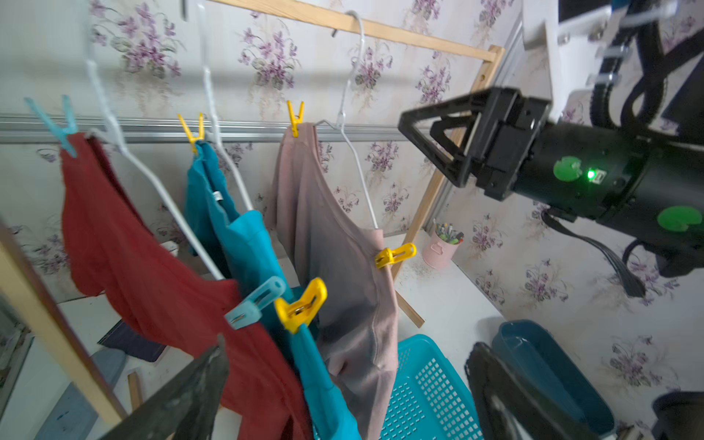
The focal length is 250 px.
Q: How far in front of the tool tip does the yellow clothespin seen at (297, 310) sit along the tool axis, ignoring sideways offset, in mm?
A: Something like 44 millimetres.
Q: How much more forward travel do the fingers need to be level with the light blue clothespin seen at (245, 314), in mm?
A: 44 millimetres or so.
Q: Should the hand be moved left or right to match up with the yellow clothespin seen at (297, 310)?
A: Going by the photo, left.
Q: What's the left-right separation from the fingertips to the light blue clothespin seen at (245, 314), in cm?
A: Close to 6.1 centimetres to the left.
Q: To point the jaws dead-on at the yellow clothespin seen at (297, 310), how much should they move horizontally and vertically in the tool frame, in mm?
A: It's 30 millimetres to the left and 23 millimetres down in the gripper's frame.
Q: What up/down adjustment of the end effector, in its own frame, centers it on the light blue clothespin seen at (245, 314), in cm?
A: Move 2.6 centimetres down.
